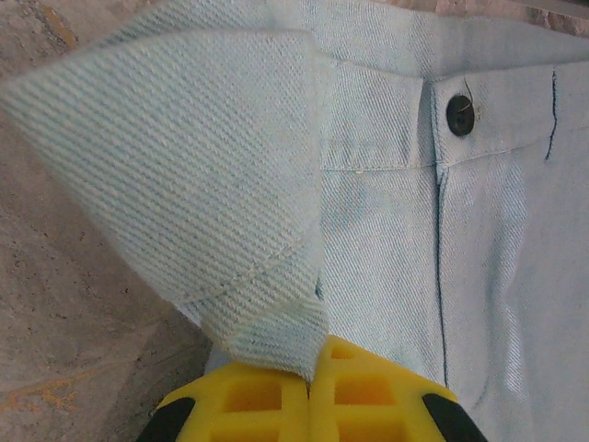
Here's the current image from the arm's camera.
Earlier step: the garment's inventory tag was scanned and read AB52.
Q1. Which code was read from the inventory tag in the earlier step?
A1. The code was AB52.

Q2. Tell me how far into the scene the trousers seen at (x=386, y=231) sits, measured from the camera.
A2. Approximately 171 millimetres

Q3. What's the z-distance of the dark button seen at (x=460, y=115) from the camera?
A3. Approximately 168 millimetres

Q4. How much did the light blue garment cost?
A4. The price of the garment cannot be determined from the photo.

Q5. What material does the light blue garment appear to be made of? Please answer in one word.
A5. Denim

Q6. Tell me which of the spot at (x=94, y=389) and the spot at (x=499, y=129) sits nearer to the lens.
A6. The spot at (x=94, y=389)

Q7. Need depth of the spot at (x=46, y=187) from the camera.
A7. Approximately 106 millimetres

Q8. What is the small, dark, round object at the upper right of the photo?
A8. It is a button.

